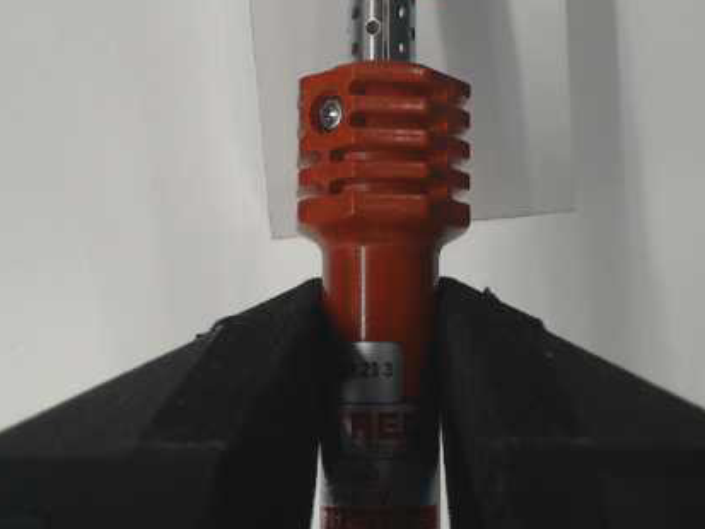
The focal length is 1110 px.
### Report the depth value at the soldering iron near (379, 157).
Somewhere near 14.8 cm.

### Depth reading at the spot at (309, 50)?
I'd estimate 19.5 cm.

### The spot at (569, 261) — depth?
Maybe 21.8 cm.

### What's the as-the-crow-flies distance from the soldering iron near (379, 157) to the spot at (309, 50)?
The distance is about 5.4 cm.

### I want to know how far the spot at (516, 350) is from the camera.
The depth is 11.2 cm.

